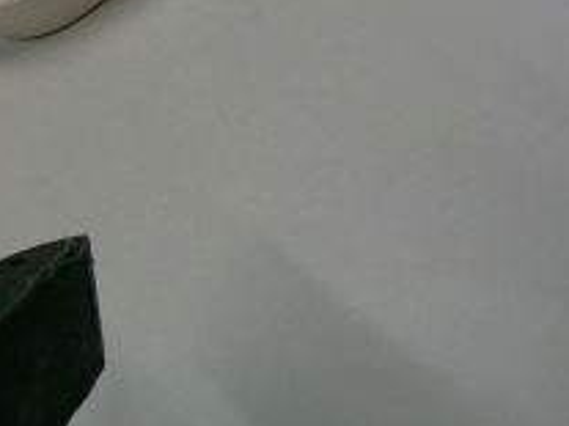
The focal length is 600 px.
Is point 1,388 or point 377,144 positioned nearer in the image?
point 1,388

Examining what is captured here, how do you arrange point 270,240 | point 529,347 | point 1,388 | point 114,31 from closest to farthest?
point 1,388
point 529,347
point 270,240
point 114,31

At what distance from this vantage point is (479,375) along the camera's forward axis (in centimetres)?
10.4

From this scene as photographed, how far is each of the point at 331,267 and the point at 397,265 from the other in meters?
0.014

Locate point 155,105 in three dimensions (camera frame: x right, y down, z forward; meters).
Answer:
(-0.035, -0.030, 0.169)

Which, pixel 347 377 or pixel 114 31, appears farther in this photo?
pixel 114 31

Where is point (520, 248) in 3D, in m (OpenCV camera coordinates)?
(0.047, 0.007, 0.116)

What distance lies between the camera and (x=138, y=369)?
12.4 centimetres

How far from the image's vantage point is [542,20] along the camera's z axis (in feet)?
0.491

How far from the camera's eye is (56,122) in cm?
17.6

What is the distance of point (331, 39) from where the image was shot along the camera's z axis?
0.546 ft

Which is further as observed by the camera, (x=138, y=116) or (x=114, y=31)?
(x=114, y=31)

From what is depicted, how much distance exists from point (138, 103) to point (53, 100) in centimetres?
2.9

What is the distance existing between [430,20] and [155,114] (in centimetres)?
7.9

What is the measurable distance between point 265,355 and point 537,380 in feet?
0.166

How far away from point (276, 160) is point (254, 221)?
1.8cm

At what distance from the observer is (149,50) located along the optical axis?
0.606 ft

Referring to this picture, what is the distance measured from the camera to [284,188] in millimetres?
141

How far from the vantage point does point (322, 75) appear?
6.26 inches

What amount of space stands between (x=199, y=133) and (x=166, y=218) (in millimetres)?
27

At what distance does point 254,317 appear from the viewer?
0.123m

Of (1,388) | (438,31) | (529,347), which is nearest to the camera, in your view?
(1,388)

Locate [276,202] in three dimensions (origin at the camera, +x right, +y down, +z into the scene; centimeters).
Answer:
(-0.2, -0.3, 13.9)
